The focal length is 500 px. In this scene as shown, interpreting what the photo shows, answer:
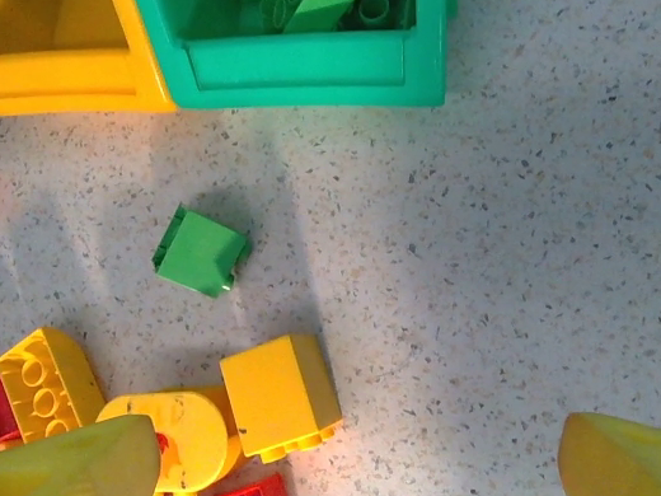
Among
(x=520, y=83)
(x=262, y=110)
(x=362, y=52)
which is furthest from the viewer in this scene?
(x=262, y=110)

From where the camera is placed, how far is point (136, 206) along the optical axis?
262mm

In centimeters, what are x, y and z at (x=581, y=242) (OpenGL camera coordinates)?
(10.0, 0.2, -19.4)

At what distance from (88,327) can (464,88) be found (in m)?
0.218

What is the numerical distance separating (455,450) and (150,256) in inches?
6.72

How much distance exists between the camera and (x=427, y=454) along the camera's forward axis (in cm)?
19.8

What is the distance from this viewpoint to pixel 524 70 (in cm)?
21.3

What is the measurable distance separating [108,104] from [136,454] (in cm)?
19.9

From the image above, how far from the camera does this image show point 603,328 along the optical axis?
18.6 cm

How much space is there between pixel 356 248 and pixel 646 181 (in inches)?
4.74

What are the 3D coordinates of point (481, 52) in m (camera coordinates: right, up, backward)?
(0.067, 0.087, -0.221)

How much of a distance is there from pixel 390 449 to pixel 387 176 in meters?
0.117

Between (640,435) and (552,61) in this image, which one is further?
(552,61)

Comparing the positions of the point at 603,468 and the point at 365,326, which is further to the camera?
the point at 365,326

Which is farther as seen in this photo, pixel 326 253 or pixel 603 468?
pixel 326 253

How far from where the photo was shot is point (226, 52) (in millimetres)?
206

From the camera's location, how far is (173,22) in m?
0.206

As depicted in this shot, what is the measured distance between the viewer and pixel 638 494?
68 mm

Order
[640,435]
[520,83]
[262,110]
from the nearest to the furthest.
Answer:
[640,435] < [520,83] < [262,110]

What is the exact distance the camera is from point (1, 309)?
277 millimetres

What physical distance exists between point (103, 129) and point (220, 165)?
0.079 metres

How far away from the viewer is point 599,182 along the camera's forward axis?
196 mm

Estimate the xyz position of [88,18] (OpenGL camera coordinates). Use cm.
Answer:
(-13.9, 13.1, -29.0)
